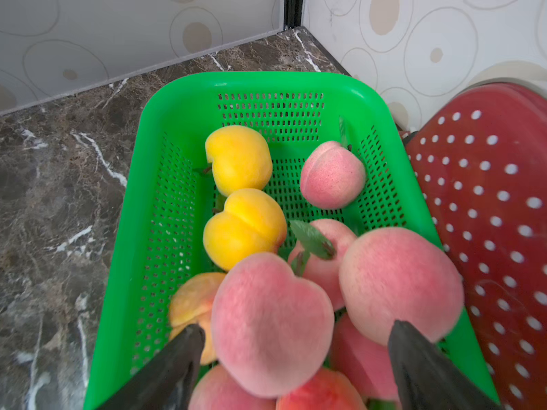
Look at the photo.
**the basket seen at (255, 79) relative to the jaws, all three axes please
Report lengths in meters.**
Left 0.052 m, then up 0.088 m, then forward 0.237 m

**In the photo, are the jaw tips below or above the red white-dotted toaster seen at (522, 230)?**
Below

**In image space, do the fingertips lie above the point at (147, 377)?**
Yes

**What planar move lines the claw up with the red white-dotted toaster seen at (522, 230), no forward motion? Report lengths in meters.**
Right 0.142 m, then up 0.008 m

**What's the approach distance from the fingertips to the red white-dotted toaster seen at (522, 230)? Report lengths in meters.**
0.062 m

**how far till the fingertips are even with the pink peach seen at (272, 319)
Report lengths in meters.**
0.025 m

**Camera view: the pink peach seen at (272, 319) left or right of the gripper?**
Left

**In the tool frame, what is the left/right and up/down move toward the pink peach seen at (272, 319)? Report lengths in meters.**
Left 0.015 m, then down 0.024 m

